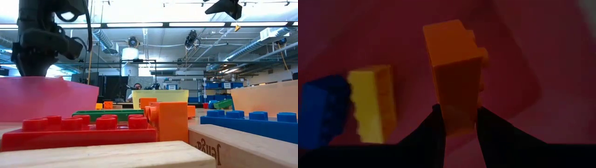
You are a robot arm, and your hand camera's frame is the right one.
[INFO] the orange brick @ 454,75 width estimate: 2.0 cm
[INFO] length estimate for the orange brick @ 454,75: 6.6 cm
[INFO] the yellow brick @ 373,102 range from camera: 12.2 cm
[INFO] the orange brick @ 454,75 distance from viewpoint: 6.1 cm
